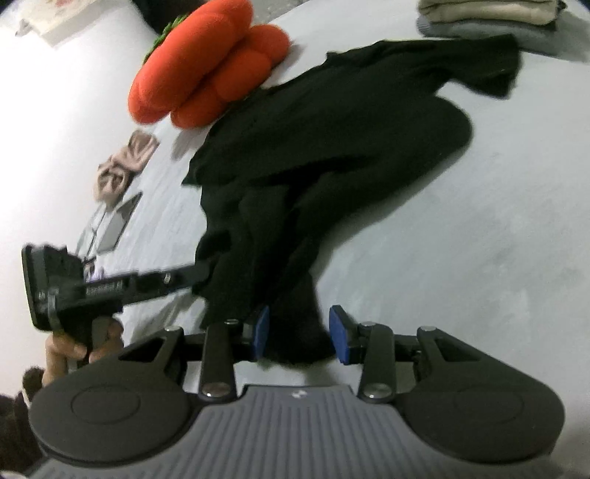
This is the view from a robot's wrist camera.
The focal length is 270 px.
How far is the orange pumpkin-shaped cushion at pixel column 207, row 63 located from the spot at pixel column 262, row 75? Report lengths in centimeters.

11.9 centimetres

How much is the distance from the spot at pixel column 457, row 408 to the spot at pixel column 503, row 315? Report lengths in centimeters.

9.3 centimetres

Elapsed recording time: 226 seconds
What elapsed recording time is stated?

The stated elapsed recording time is 226 seconds.

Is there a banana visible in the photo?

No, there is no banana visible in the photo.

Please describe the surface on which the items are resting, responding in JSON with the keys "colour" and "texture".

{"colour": "light grey", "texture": "smooth"}

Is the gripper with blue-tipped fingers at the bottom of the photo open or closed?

It is open.

